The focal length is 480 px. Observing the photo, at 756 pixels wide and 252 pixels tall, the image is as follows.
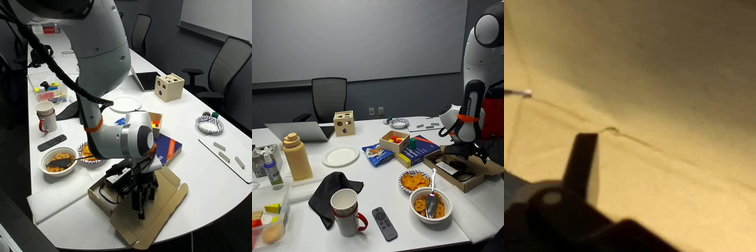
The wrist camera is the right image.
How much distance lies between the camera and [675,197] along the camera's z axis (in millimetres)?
185

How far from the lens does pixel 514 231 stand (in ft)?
0.373

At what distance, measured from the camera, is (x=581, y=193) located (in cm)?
12.8

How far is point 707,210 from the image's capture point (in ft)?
0.602

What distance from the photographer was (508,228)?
0.114 m

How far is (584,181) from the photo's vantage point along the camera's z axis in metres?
0.130

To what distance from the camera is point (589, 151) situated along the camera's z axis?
0.142m
